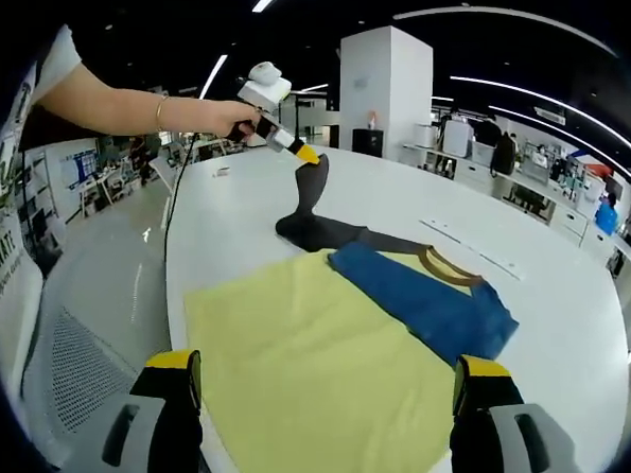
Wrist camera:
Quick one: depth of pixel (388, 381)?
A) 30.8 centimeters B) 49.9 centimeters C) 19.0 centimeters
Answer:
C)
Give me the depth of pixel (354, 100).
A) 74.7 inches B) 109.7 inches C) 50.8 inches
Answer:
B)
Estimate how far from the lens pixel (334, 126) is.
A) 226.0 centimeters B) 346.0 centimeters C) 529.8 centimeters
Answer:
B)
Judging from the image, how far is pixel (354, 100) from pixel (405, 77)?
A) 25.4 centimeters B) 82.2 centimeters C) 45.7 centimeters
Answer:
B)
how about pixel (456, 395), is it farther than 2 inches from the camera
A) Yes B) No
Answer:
A)
